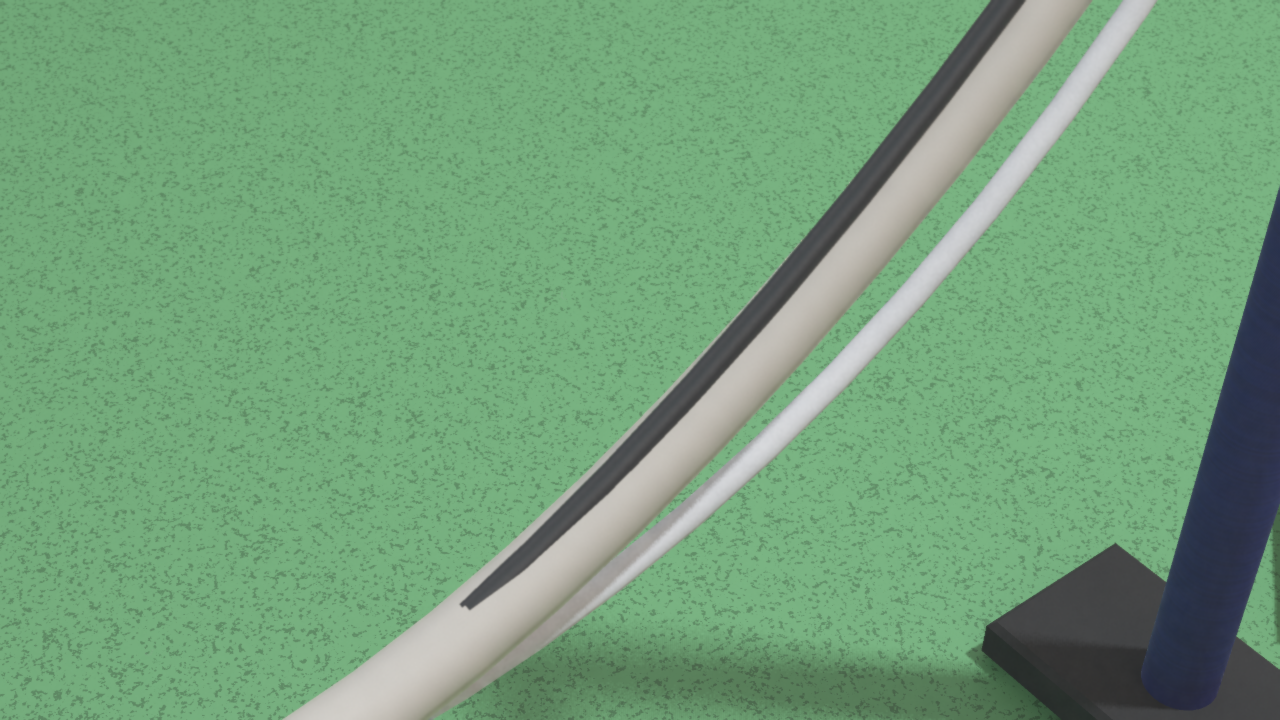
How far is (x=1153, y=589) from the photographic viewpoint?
579mm

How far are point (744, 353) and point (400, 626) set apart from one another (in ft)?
0.923

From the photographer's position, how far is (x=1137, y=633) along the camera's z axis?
56.6 centimetres

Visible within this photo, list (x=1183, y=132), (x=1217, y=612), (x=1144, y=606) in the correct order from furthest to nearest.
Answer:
(x=1183, y=132) > (x=1144, y=606) > (x=1217, y=612)

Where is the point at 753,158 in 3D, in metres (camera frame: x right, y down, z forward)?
(0.044, -0.079, 0.767)

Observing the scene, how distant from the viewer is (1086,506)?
2.052 ft

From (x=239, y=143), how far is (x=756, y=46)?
0.220 metres

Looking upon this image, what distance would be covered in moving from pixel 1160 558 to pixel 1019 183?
288 mm

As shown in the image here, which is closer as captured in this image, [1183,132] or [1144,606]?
[1144,606]

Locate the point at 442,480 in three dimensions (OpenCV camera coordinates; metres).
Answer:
(-0.063, 0.039, 0.629)

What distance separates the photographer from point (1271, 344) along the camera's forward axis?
1.509 ft

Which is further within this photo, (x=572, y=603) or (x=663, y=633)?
(x=663, y=633)

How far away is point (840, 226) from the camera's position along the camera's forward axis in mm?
326

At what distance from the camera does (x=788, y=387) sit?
0.666 meters

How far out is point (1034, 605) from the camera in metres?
0.573

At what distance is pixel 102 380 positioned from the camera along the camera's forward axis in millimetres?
662

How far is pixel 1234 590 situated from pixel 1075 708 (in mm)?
63

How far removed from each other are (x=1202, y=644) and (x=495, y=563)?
270mm

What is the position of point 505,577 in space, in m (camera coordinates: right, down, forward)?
(-0.022, 0.036, 0.322)

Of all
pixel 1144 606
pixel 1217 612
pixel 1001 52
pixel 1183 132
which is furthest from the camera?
pixel 1183 132

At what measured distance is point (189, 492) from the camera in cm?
62.3

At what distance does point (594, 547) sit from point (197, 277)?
1.359 feet
